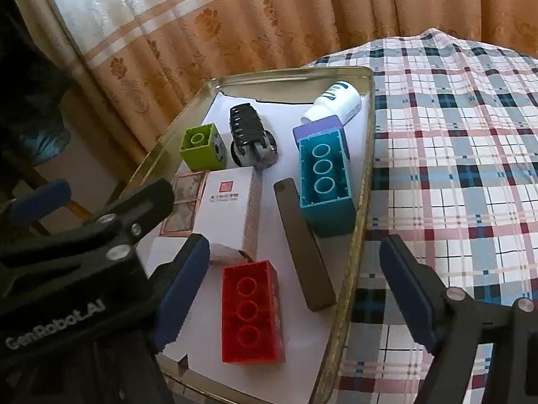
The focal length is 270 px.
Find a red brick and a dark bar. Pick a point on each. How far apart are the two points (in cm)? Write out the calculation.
Red brick: at (253, 311), depth: about 14.0 cm
Dark bar: at (306, 249), depth: about 15.8 cm
Difference in the image plane: about 4.6 cm
Depth difference = 15.8 - 14.0 = 1.8 cm
Total distance = sqrt(difference in the image plane^2 + depth difference^2) = sqrt(4.6^2 + 1.8^2) = 4.9 cm
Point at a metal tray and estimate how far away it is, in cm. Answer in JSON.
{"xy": [362, 214], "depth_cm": 14.6}
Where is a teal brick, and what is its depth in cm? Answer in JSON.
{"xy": [326, 188], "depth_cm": 17.2}
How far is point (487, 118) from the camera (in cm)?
22.6
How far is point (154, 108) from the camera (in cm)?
85.5
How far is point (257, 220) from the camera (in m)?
0.205
